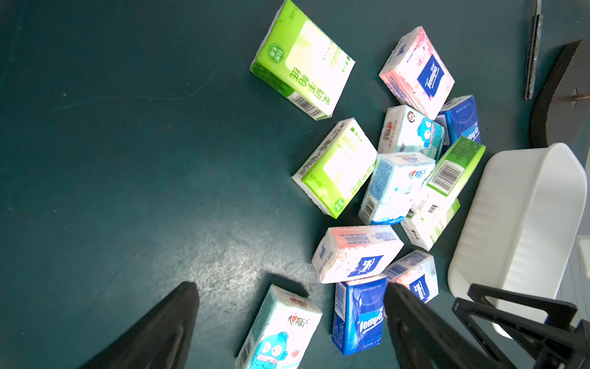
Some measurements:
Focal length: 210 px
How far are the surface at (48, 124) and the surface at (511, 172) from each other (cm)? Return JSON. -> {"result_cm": 45.0}
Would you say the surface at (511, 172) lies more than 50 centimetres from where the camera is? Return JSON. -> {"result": false}
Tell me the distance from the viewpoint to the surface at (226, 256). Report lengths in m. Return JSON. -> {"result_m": 0.180}
